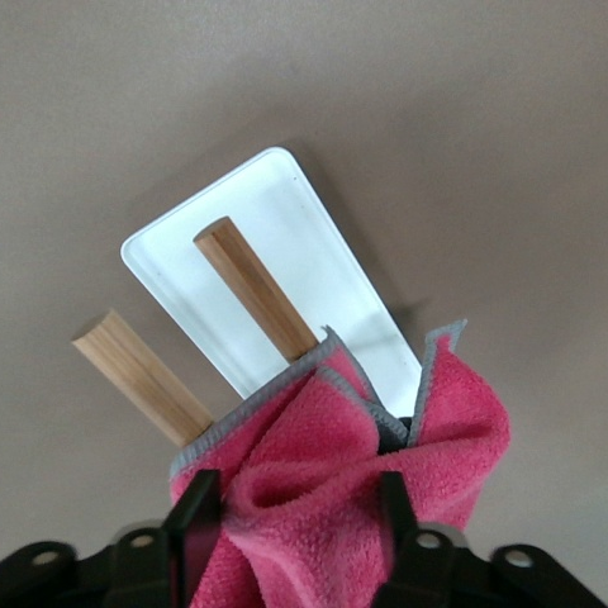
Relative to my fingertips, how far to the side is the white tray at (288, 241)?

1.3 cm to the left.

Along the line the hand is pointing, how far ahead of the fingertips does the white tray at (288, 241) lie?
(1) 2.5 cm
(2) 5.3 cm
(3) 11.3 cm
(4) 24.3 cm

(3) 11.3 cm

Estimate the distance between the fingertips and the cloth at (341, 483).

1.6 cm.

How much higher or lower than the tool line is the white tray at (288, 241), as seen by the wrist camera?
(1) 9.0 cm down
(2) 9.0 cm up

(2) 9.0 cm up

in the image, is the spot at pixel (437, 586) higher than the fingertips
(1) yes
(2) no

(2) no

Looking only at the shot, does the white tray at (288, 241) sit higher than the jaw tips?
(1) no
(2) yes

(2) yes

